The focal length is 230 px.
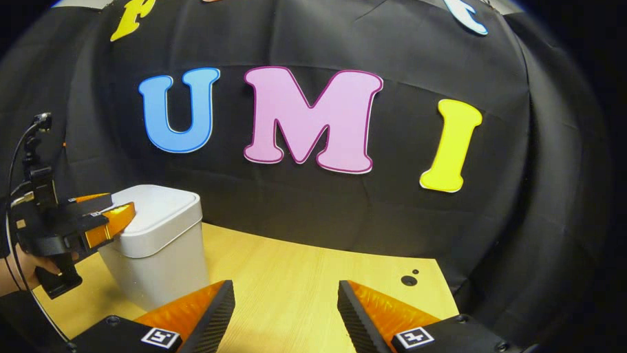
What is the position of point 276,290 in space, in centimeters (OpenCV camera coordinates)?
(-8.6, 32.9, 48.1)

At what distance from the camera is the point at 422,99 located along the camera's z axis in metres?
0.489

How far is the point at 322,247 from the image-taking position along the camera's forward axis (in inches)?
28.64

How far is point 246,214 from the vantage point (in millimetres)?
708

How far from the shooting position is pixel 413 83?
476 mm

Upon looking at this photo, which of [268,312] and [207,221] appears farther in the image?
[207,221]

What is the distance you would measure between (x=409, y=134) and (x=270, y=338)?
0.635 meters

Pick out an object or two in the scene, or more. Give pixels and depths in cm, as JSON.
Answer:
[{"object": "white garbage bin", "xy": [158, 241], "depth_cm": 27.5}, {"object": "pale wooden worktop", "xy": [282, 324], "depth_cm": 37.2}]

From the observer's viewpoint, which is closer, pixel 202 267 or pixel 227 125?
pixel 202 267

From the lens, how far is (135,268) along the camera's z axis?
24.4 cm

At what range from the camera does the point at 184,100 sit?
54.7cm

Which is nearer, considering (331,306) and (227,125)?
(331,306)

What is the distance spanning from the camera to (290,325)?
1.221 feet

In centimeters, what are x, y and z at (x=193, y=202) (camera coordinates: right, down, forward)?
(-22.8, 5.4, 37.2)

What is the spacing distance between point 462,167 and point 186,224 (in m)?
0.725

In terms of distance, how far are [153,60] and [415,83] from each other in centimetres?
79.8

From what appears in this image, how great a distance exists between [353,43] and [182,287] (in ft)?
2.491

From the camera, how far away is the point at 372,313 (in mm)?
92
